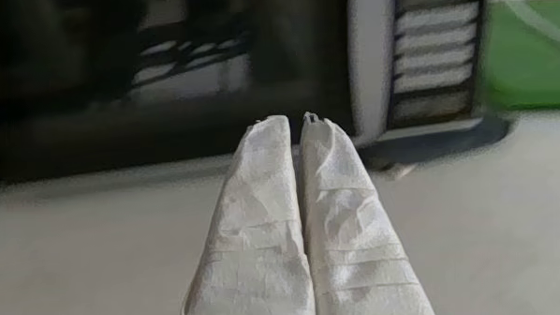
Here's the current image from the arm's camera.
Input: How much farther into the scene does the spot at 544,14 lie than the spot at 106,128? Use inches.
Output: 10.3
Input: What depth does the camera see the microwave door seen at 137,10 at? Use inches.
Output: 20.1
Input: What distance separates the spot at 462,302 from the camera? Use inches.
Output: 18.4
Input: What's the distance between the microwave door seen at 137,10 and the spot at 24,257? Use inches.
Output: 10.2
Input: Tell me the distance from the viewpoint to the spot at 256,88. Use inches.
Output: 22.3
